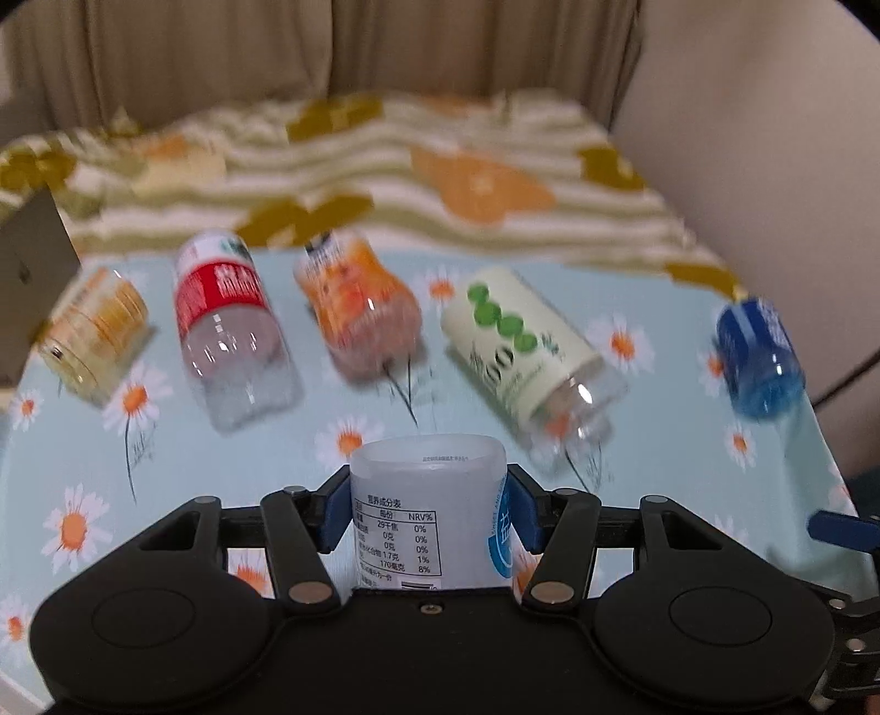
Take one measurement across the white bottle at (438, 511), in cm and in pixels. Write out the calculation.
True size ≈ 5.1 cm
Endpoints: (353, 516), (509, 508)
Size in the image = √((509 - 353)² + (516 - 508)²) = 156 px
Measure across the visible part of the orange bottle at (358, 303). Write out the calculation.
True size ≈ 5.9 cm
Endpoints: (317, 322), (404, 283)
Size in the image = √((404 - 317)² + (322 - 283)²) = 95 px
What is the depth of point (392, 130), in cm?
78.6
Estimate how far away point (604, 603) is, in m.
0.056
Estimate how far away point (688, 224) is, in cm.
85.2
